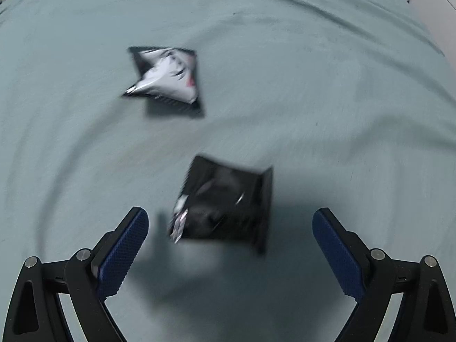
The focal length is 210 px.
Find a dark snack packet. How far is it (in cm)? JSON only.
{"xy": [225, 203], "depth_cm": 11.4}
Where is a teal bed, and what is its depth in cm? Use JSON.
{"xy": [303, 58], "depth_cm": 17.2}
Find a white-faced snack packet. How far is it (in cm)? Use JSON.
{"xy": [168, 75], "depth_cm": 13.0}
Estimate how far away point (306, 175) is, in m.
0.140
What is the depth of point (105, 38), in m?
0.169
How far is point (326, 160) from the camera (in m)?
0.143
